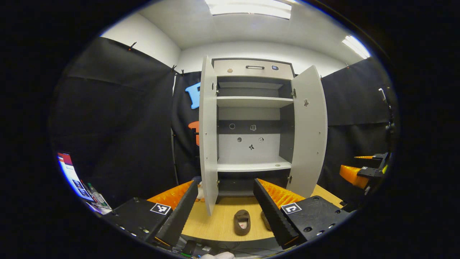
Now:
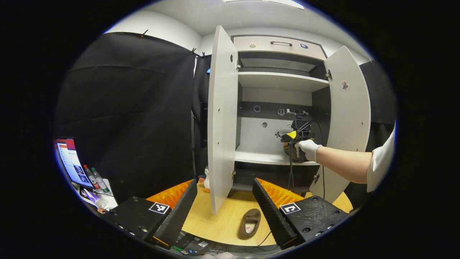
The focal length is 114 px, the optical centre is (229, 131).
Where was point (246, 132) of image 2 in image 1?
[224, 147]
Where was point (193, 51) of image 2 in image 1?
[173, 68]
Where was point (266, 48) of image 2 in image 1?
[241, 73]
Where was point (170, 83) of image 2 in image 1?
[152, 102]
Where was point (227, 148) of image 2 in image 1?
[212, 161]
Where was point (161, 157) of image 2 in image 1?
[147, 172]
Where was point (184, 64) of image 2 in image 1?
[164, 82]
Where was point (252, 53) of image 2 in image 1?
[229, 77]
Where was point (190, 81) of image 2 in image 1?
[170, 99]
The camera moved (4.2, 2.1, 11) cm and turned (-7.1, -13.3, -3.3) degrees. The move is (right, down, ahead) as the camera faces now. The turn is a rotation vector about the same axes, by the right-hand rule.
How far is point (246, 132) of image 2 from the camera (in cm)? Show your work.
Match in image 1: (224, 147)
Lens distortion: small
With the camera's turn undone = (224, 147) rotated by (7.1, 13.3, 3.3) degrees = (250, 133)
Parallax in x = 250 − 246 = 4 px, too small to triangulate
Depth ≈ 81.8 cm
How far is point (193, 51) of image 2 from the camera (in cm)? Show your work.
Match in image 1: (173, 68)
Lens distortion: too large to triangulate
Depth ≈ 90.2 cm
